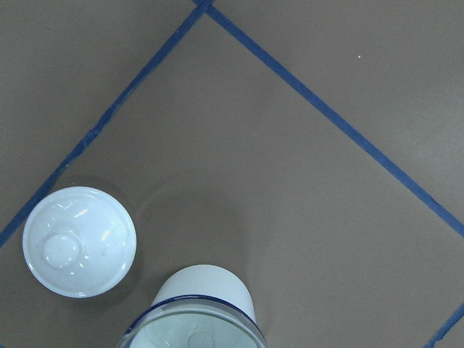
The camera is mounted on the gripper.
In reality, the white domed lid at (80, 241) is 10.1 cm wide.
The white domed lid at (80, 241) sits 29.8 cm from the camera.
